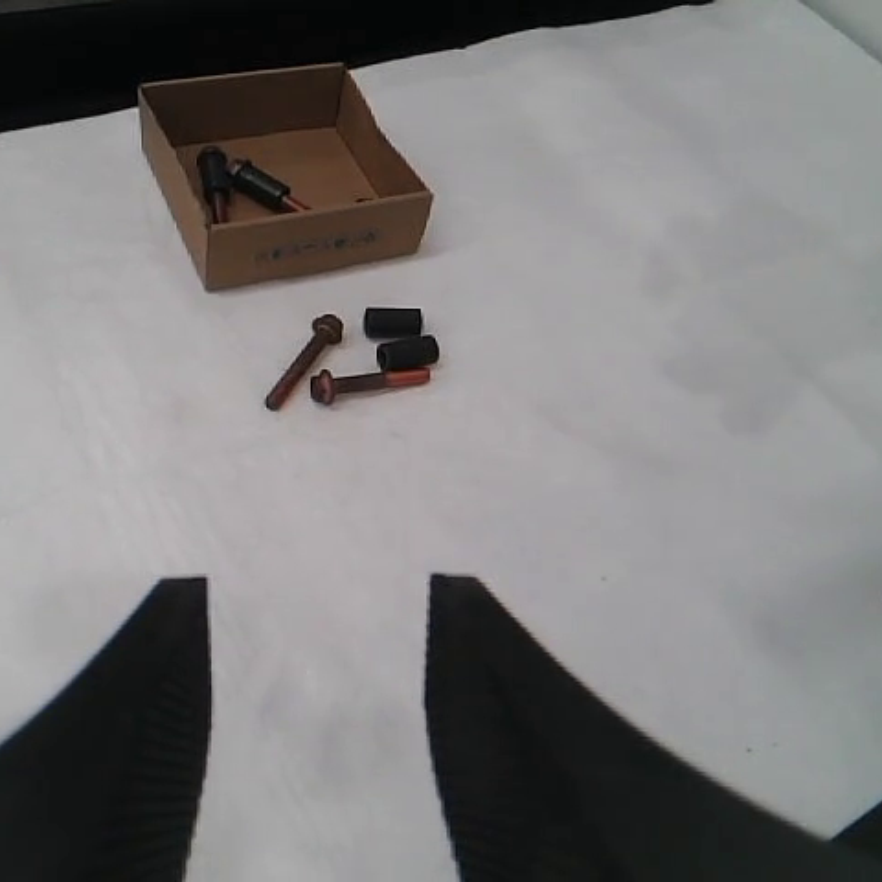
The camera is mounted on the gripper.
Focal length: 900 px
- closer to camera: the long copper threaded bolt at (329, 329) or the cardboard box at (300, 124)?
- The long copper threaded bolt is closest.
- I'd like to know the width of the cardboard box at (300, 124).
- Around 15.3 centimetres, I'd say.
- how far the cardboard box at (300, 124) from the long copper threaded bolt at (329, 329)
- I get 19.9 centimetres.
